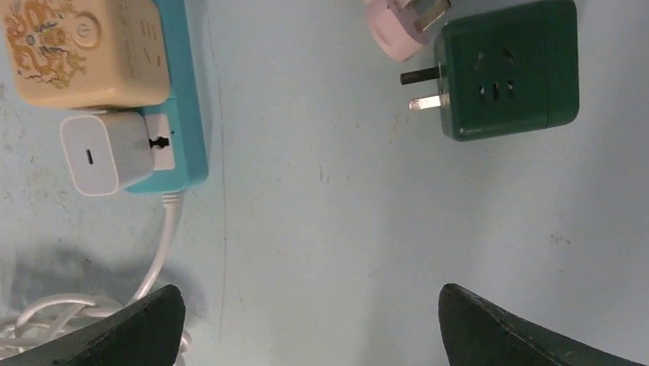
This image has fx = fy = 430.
For the beige cube adapter at column 85, row 44 versus the teal plastic power strip at column 171, row 180 in the camera frame, the vertical direction is up.
Horizontal side of the beige cube adapter at column 85, row 44 where the fingertips appear: right
To bring the teal plastic power strip at column 171, row 180 to the horizontal middle of the image, push it to the right.
